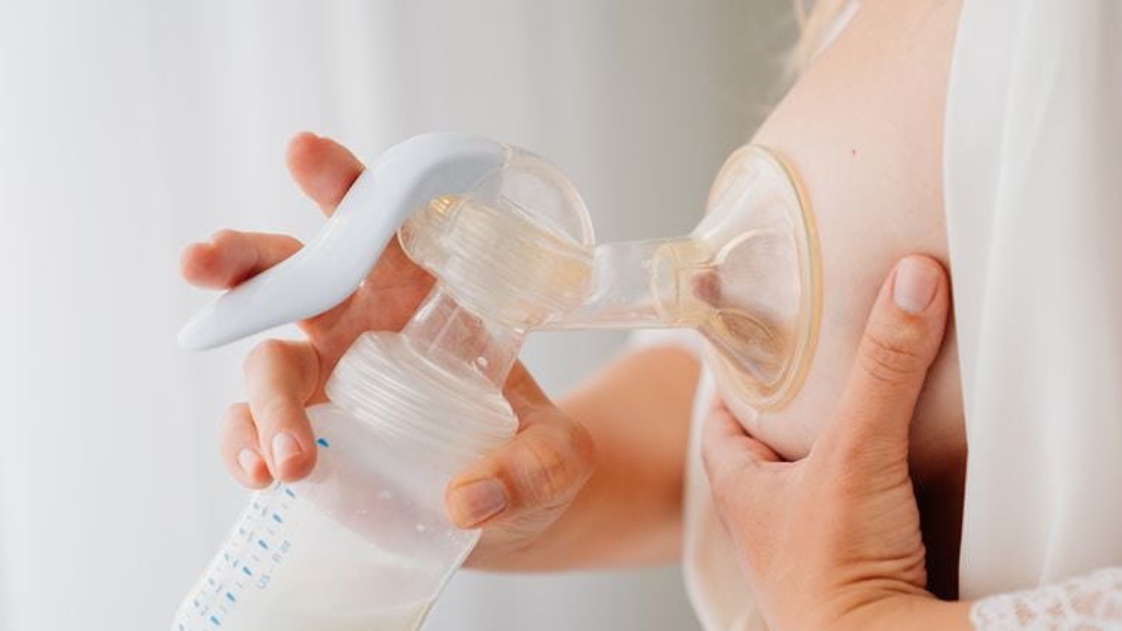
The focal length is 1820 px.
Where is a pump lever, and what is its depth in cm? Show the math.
Position in the image: (347, 237)
Opposite edges: (184, 347), (489, 139)
Apparent size = sqrt((489 - 184)^2 + (347 - 139)^2) = 369 px
Actual size: about 9.7 cm
Distance = focal length * actual size / apparent size = 1820 * 9.7 / 369 = 47.8 cm
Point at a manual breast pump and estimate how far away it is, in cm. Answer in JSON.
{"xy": [446, 400], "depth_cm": 49.4}
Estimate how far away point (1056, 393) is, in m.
0.48
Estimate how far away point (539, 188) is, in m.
0.50
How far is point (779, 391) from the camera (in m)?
0.55
